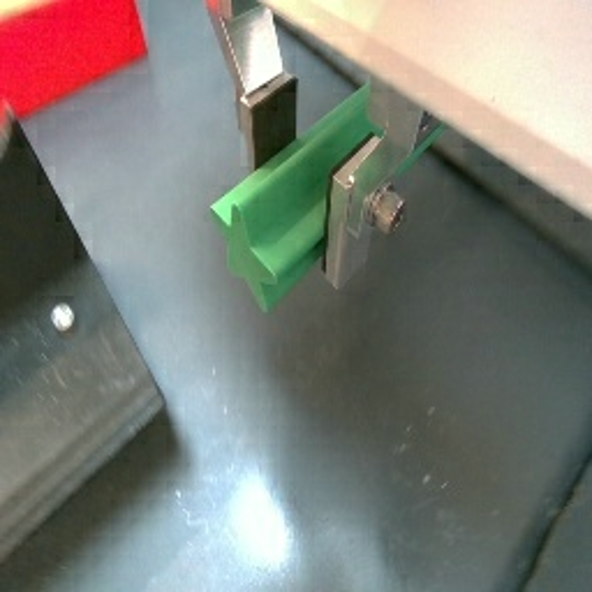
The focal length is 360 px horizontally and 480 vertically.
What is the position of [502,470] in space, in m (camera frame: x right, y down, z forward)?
(0.093, 0.057, 0.156)

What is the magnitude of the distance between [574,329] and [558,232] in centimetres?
4.3

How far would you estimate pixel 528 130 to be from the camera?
55 millimetres

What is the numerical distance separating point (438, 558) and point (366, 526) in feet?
0.09

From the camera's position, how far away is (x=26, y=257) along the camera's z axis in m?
0.17

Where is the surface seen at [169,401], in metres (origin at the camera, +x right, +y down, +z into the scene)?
(-0.057, 0.038, 0.171)

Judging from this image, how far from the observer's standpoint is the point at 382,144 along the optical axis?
0.330ft

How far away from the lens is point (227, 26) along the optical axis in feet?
0.39

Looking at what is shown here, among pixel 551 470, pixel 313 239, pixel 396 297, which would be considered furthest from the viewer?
pixel 396 297

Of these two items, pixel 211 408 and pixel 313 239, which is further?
pixel 211 408

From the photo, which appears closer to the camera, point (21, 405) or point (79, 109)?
point (21, 405)

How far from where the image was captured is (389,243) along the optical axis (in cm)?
21.1

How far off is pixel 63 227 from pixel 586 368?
0.27 m

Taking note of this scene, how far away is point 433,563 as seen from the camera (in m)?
0.14

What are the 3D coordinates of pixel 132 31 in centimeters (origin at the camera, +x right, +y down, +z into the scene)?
(-12.6, -16.0, 28.8)

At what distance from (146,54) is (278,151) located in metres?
0.23

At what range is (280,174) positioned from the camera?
12.7 centimetres

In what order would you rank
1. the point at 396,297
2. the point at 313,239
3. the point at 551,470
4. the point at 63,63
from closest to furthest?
the point at 313,239 → the point at 551,470 → the point at 396,297 → the point at 63,63

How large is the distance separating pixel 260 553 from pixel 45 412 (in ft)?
0.35

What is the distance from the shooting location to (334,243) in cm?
11.9

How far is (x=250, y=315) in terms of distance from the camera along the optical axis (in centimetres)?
19.1

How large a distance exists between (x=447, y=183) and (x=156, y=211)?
186mm
